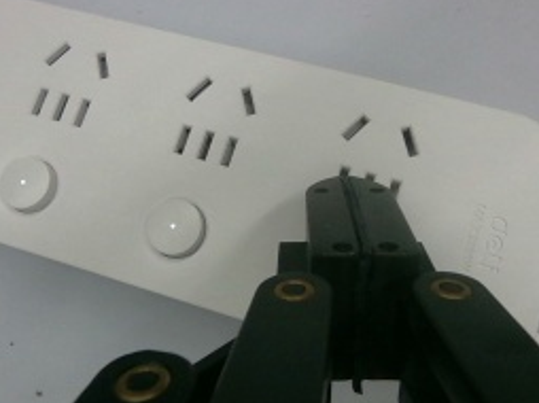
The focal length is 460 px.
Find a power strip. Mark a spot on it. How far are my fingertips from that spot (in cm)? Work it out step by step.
Where the fingertips would meet: pixel (353, 248), depth ~ 11.2 cm
Power strip: pixel (115, 145), depth ~ 12.4 cm
Forward = object depth - fingertip depth = 12.4 - 11.2 = 1.2 cm
Right of the fingertips ~ -6.3 cm
Down from the fingertips ~ -2.8 cm
Total distance = sqrt(forward**2 + right**2 + down**2) = sqrt(1.2**2 + (-6.3)**2 + (-2.8)**2) = 7.0 cm
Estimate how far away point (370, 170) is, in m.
0.12
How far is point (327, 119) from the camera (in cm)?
12.0
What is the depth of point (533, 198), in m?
0.11
